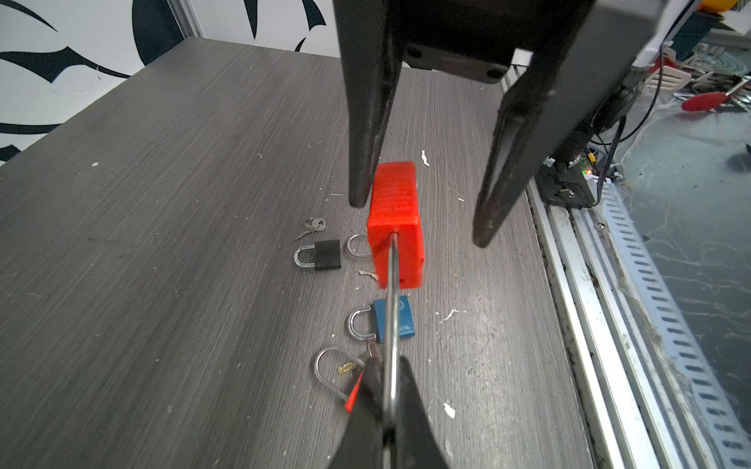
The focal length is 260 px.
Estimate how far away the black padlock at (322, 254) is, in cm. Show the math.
True size ≈ 5.4 cm
Opposite edges: (293, 257), (339, 253)
Size in the image = √((339 − 293)² + (257 − 253)²) = 46 px
Depth = focal length × true size / size in the image = 260 × 5.4 / 46 = 30.5 cm
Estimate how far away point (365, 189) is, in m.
0.103
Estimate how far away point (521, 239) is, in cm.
33.4
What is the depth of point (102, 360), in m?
0.228
